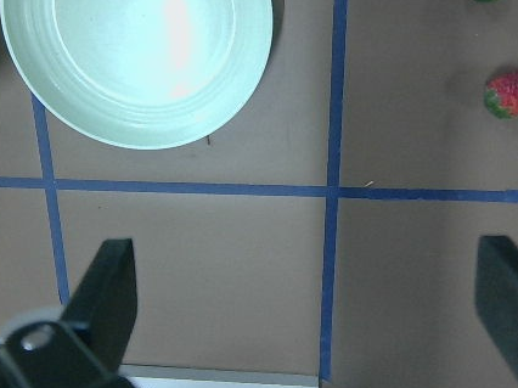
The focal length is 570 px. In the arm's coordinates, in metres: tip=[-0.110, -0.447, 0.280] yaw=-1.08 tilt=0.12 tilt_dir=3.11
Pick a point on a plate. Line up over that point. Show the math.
Plate: at (136, 9)
Going straight down, the gripper lands at: (310, 47)
Error right in the image ~ -0.127 m
Error up in the image ~ 0.029 m
Image right, in the arm's axes = (cos(yaw), sin(yaw)) = (cos(-1.08), sin(-1.08)) = (0.471, -0.882)
Image up, in the arm's axes = (-sin(yaw), cos(yaw)) = (0.882, 0.471)
Move = error right * image right + error up * image up = -0.127 * (0.471, -0.882) + 0.029 * (0.882, 0.471) = (-0.034, 0.126) m
Goal = tip + move = (-0.110, -0.447) + (-0.034, 0.126) = (-0.144, -0.321) m
Distance to move = sqrt((-0.034)**2 + 0.126**2) = 0.131 m
Already lined up (within 0.02 m)? 0.131 >= 0.02, so no
